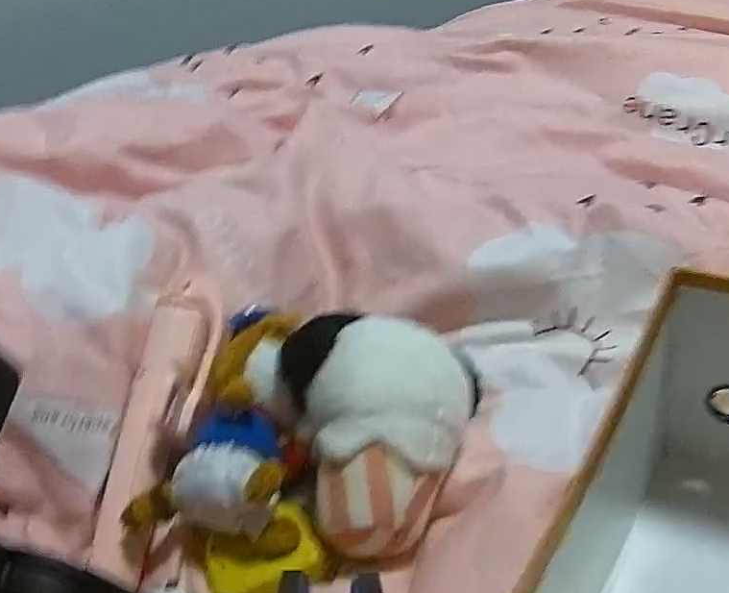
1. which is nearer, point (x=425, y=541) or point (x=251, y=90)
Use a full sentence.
From the camera's viewpoint, the closer of point (x=425, y=541) and point (x=251, y=90) is point (x=425, y=541).
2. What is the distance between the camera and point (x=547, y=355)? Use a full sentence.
The estimated depth of point (x=547, y=355) from the camera is 15.9 inches.
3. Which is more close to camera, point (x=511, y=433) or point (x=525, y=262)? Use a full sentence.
Of point (x=511, y=433) and point (x=525, y=262), the lower depth value goes to point (x=511, y=433).
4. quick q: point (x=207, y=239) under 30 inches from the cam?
yep
